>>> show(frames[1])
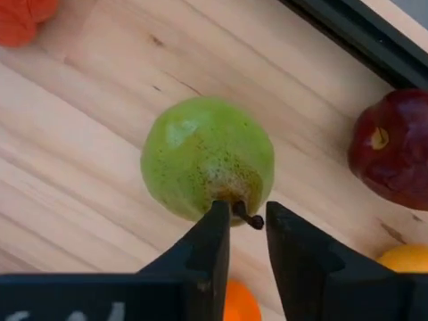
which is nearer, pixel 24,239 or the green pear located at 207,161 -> It's the green pear located at 207,161.
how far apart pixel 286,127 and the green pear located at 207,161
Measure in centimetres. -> About 8.9 centimetres.
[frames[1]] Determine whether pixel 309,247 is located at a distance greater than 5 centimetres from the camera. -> Yes
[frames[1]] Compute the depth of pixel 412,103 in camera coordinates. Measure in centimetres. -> Looks like 15.2 centimetres.
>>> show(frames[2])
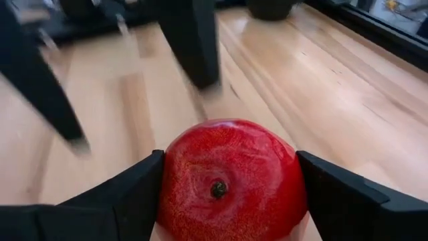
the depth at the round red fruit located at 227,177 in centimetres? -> 7.7 centimetres.
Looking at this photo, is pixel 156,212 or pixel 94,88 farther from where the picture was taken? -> Pixel 94,88 is the farther one.
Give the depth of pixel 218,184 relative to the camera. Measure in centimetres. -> Close to 7.6 centimetres.
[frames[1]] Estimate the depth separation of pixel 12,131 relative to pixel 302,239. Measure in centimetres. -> 12.9 centimetres.
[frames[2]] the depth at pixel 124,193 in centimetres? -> 6.4 centimetres, roughly.
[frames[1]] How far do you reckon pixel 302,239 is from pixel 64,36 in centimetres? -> It's about 19.7 centimetres.
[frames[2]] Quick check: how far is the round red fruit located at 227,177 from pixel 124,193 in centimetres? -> Approximately 3.4 centimetres.
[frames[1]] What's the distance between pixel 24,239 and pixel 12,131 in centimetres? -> Best guess: 7.9 centimetres.
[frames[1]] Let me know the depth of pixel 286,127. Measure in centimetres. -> Looks like 20.1 centimetres.
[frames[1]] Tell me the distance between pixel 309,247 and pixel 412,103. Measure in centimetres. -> It comes to 13.0 centimetres.
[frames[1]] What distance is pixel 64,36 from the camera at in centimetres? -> Its depth is about 19.2 centimetres.
